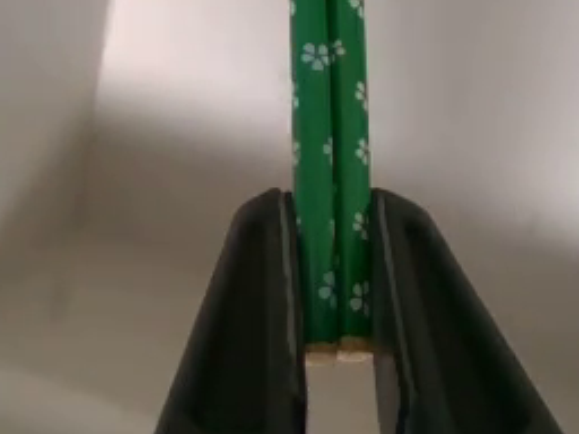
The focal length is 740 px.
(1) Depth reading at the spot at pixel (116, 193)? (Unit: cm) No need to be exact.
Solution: ~37 cm
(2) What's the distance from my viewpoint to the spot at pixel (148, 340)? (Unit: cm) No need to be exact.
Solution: ~30 cm
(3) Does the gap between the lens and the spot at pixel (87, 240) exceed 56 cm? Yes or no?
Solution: No
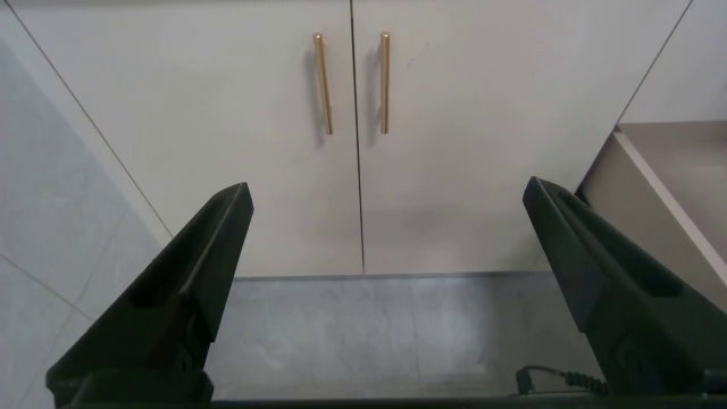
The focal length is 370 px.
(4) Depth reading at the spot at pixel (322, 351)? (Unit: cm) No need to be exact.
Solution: ~86 cm
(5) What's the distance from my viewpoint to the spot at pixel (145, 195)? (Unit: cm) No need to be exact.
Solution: ~65 cm
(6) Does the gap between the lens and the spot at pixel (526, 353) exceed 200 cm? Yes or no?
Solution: No
